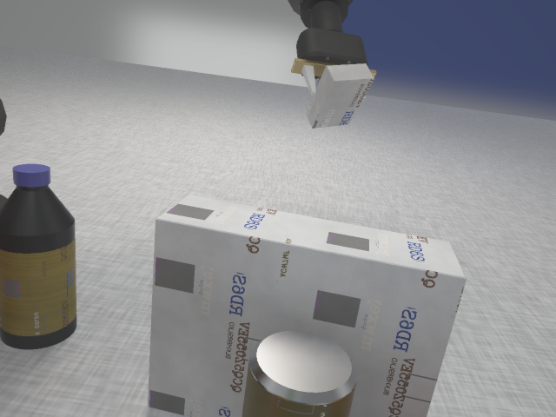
The distance between the lens and the bottle located at (36, 263) is 16.1 inches.
The distance between the lens and pixel (98, 377) is 16.2 inches.
The distance between the lens and the box located at (298, 285) is 12.8 inches.
The distance between the lens and pixel (167, 193) is 36.1 inches.
The distance between the lens and pixel (270, 282) is 13.0 inches.
The distance between the lens and pixel (433, 387) is 13.0 inches.
Given pixel (416, 307) and pixel (81, 148), the farther one from the lens is pixel (81, 148).
